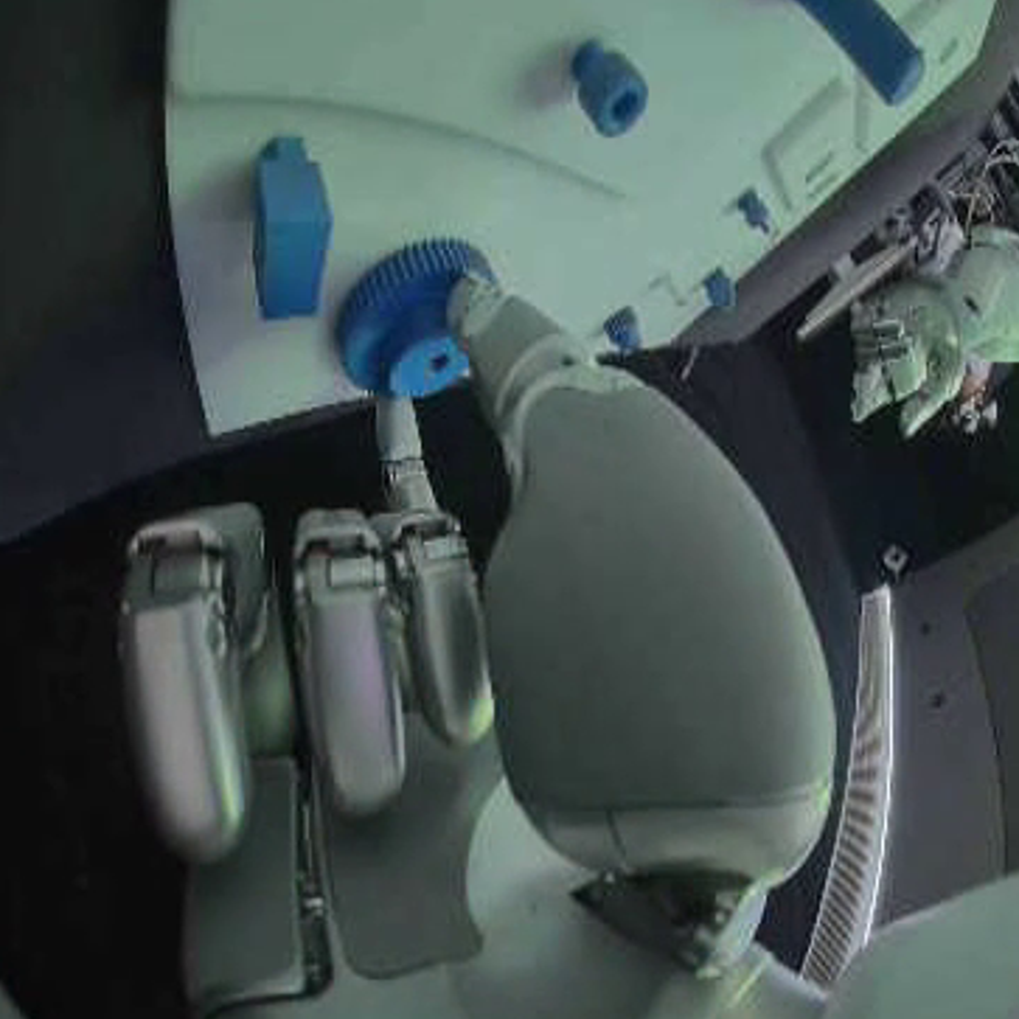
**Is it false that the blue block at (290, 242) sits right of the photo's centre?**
Yes

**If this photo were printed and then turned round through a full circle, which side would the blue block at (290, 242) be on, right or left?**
Left

